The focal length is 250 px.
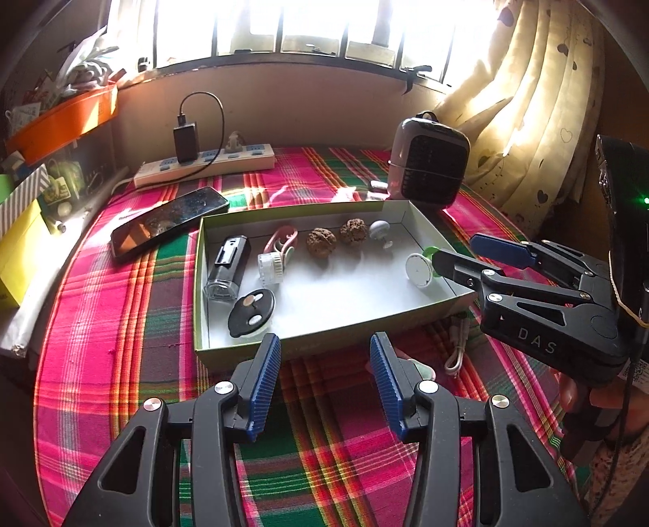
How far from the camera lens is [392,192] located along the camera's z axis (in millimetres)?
340

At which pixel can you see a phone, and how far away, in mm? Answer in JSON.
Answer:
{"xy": [170, 221], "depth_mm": 254}

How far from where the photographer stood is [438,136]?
27.0 cm

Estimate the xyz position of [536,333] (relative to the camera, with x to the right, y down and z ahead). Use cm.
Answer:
(8.9, 2.5, 7.5)

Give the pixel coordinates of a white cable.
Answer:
[456, 352]

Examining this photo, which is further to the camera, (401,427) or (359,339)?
(359,339)

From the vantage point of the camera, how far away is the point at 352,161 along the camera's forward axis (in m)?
0.47

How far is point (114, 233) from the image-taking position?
23.1cm

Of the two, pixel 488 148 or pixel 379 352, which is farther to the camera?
pixel 488 148

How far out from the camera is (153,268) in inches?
8.48

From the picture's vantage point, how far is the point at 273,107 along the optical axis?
1.446 feet

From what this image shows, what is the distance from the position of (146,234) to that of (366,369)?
27.1 centimetres

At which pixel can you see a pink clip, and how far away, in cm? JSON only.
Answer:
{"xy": [280, 241], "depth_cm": 24.2}

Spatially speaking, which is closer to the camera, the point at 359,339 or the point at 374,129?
the point at 359,339

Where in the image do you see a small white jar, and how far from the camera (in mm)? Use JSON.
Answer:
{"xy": [269, 267], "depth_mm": 200}

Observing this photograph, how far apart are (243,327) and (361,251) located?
150 mm

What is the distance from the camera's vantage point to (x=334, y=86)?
1.419ft

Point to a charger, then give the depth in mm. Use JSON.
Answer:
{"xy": [186, 142], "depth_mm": 325}

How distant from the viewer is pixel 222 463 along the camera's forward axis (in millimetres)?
45

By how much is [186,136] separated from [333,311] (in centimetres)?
36.5

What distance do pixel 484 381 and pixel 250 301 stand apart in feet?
0.68

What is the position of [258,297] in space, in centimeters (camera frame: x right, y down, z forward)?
(-5.0, 1.6, 18.3)

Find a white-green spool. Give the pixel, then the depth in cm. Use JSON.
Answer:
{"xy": [422, 267], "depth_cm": 22.3}
